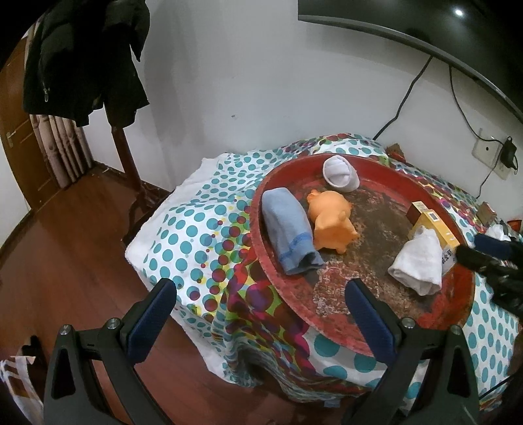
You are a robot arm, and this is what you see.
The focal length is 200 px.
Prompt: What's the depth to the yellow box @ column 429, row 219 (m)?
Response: 0.194

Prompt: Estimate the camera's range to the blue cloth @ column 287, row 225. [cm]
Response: 18.9

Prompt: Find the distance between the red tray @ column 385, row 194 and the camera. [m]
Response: 0.312

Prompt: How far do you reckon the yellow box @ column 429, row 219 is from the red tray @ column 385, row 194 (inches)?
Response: 5.0

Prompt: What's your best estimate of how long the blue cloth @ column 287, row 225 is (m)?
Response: 0.093

